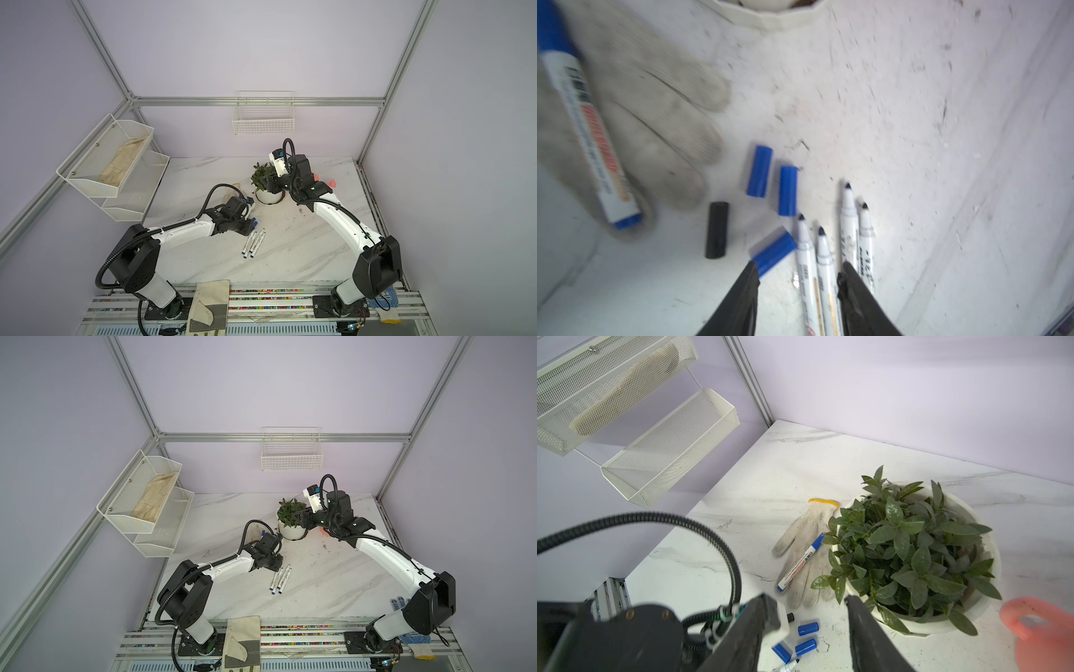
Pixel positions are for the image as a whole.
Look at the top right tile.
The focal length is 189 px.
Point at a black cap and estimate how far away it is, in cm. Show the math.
Position in the image: (717, 229)
Opposite edges: (707, 229), (727, 231)
Size in pixels = √((727 - 707)² + (231 - 229)²) = 20 px
True size ≈ 1.3 cm
Depth = focal length · true size / size in pixels = 189 · 1.3 / 20 = 12.3 cm
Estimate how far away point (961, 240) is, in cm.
17.5
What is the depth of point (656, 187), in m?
0.13
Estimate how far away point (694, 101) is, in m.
0.13
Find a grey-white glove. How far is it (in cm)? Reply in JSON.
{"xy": [653, 116], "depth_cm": 12.7}
